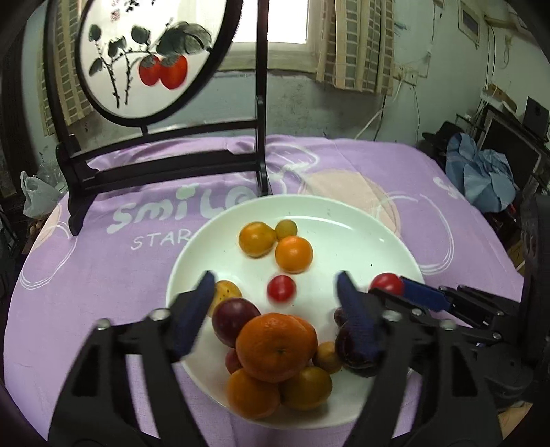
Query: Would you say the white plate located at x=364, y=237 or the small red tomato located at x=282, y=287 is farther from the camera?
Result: the white plate
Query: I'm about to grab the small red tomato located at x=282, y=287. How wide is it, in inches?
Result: 1.1 in
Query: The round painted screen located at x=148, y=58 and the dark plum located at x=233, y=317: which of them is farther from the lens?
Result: the round painted screen
